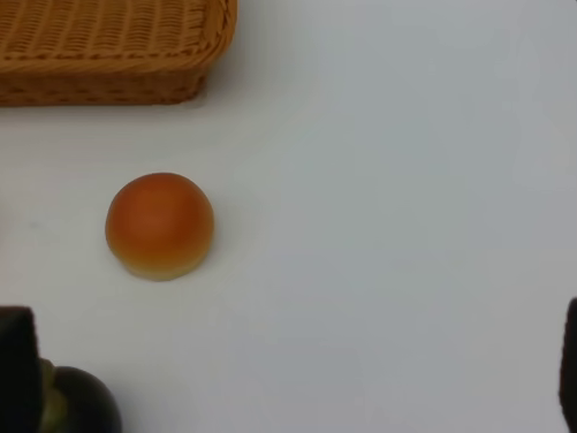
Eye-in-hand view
Q: Is the peach less than 400 millimeters from the gripper's fingertips?
A: Yes
